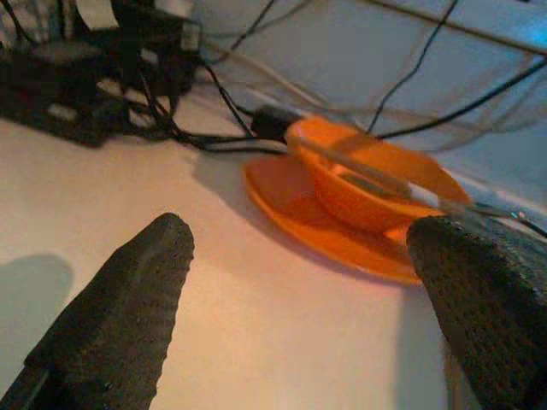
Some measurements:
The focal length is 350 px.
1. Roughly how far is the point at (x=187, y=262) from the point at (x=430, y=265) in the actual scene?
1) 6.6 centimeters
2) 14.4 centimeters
1
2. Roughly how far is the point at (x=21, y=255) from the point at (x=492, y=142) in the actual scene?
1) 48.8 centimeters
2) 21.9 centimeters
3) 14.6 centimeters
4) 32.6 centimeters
1
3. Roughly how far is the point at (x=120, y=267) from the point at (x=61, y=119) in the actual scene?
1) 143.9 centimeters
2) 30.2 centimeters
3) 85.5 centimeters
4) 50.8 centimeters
2
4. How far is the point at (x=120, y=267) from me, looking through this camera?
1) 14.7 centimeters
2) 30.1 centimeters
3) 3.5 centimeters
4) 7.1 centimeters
4
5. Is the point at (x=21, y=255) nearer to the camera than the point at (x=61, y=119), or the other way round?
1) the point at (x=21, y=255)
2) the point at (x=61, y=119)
1
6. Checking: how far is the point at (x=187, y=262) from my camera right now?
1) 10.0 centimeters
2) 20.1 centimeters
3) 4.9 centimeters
1
